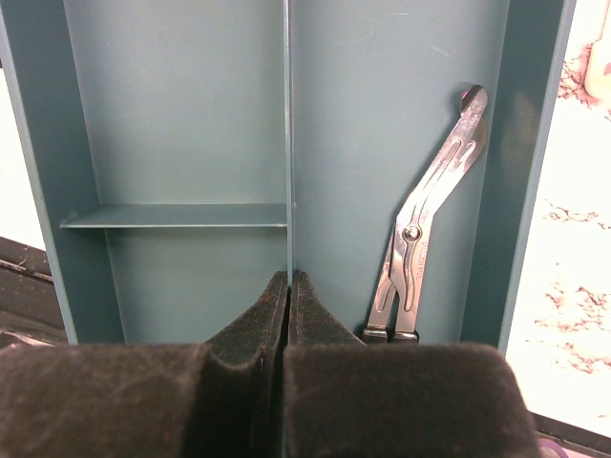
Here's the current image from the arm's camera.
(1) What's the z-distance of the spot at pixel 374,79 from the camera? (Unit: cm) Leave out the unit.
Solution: 13.1
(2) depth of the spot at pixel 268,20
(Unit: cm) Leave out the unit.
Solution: 12.4
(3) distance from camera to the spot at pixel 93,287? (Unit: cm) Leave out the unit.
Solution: 13.7
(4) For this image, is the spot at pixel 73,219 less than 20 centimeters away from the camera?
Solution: yes
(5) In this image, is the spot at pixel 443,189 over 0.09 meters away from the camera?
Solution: yes
